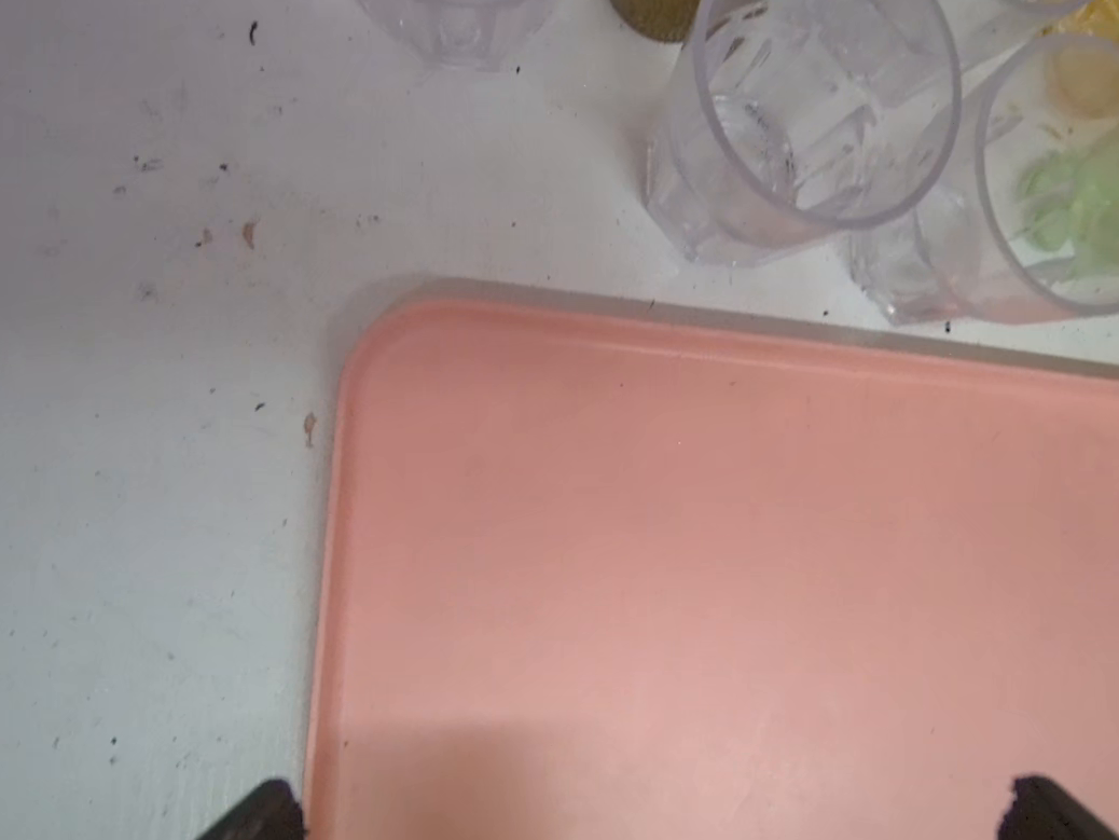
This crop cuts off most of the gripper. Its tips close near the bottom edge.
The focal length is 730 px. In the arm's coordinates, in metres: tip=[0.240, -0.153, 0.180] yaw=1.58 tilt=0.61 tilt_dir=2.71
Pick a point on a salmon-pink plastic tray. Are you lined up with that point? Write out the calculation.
Salmon-pink plastic tray: at (736, 593)
Going straight down, the gripper lands at: (506, 609)
Error right in the image ≈ 0.087 m
Error up in the image ≈ 0.002 m
Image right, in the arm's axes = (cos(yaw), sin(yaw)) = (cos(1.58), sin(1.58)) = (-0.009, 1.000)
Image up, in the arm's axes = (-sin(yaw), cos(yaw)) = (-1.000, -0.009)
Move = error right · image right + error up · image up = 0.087 · (-0.009, 1.000) + 0.002 · (-1.000, -0.009) = (-0.003, 0.087) m
Goal = tip + move = (0.240, -0.153) + (-0.003, 0.087) = (0.237, -0.066) m
Distance to move = √((-0.003)² + 0.087²) = 0.087 m
Lined up (within 0.02 m)? 0.087 ≥ 0.02, so no
